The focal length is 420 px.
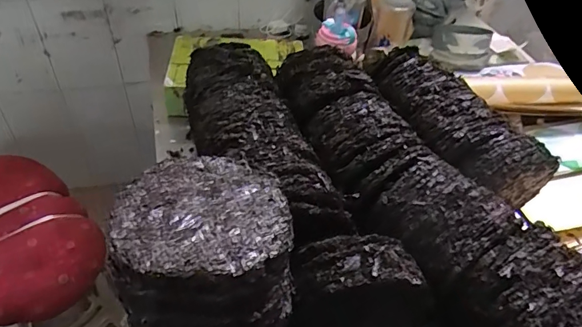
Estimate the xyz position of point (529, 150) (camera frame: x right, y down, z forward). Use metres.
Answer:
(0.419, -0.024, 0.734)

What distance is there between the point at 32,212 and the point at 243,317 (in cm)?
79.2

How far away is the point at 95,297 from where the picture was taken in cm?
113.3

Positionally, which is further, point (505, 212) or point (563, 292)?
point (505, 212)

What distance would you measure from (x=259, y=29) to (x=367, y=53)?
408 millimetres

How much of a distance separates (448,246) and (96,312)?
974 mm

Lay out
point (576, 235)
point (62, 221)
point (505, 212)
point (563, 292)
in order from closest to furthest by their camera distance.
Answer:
point (563, 292) < point (505, 212) < point (576, 235) < point (62, 221)

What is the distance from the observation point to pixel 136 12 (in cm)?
130.1

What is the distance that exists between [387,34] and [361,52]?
0.120m

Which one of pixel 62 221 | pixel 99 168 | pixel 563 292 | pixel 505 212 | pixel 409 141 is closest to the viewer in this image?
pixel 563 292

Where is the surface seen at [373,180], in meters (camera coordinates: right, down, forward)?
(0.137, 0.028, 0.691)

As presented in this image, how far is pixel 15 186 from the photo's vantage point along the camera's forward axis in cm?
101.1

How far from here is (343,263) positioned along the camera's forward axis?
556 millimetres

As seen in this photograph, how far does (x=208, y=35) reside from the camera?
1.269 meters

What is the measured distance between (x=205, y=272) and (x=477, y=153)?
56.4 centimetres

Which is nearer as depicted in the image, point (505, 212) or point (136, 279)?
point (136, 279)

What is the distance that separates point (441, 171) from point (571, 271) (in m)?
0.219

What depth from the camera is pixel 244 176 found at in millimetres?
537

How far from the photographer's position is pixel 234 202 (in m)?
0.494

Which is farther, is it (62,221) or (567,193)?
(62,221)

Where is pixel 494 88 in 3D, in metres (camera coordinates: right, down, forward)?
(0.548, -0.202, 1.122)

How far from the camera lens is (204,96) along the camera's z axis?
2.719 feet

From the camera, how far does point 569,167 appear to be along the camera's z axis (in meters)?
0.969
